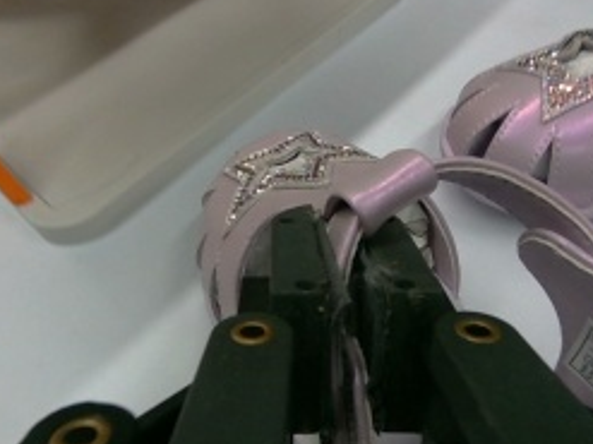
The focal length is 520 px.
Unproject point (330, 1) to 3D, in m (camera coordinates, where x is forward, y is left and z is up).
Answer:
(0.283, -0.018, 0.121)

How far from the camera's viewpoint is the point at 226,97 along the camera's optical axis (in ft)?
0.796

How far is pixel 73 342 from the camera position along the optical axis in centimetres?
18.5

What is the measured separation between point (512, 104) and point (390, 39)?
0.118m

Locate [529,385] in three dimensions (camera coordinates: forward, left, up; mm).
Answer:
(60, -27, -19)

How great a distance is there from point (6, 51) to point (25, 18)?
0.038m

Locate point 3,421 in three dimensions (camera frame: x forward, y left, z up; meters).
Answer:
(0.170, 0.096, -0.066)

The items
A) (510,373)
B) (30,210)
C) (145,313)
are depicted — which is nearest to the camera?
(510,373)

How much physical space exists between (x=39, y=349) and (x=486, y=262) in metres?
0.161

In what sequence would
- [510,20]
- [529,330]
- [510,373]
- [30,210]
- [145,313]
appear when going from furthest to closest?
[510,20] > [30,210] > [145,313] > [529,330] > [510,373]

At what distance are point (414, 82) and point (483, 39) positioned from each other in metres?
0.047

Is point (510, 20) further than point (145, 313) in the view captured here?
Yes

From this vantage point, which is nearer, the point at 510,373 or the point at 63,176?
the point at 510,373

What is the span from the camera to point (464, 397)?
6.2 cm

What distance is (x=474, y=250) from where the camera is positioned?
185 mm

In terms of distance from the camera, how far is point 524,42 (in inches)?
9.89

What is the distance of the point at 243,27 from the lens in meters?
0.279

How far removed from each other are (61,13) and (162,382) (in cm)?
26.2

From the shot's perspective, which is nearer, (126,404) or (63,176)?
(126,404)

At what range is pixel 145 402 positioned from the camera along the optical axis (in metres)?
0.167

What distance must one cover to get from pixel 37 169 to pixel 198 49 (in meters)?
0.103

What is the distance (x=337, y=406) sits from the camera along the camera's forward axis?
8.2cm

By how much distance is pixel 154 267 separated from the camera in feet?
0.655
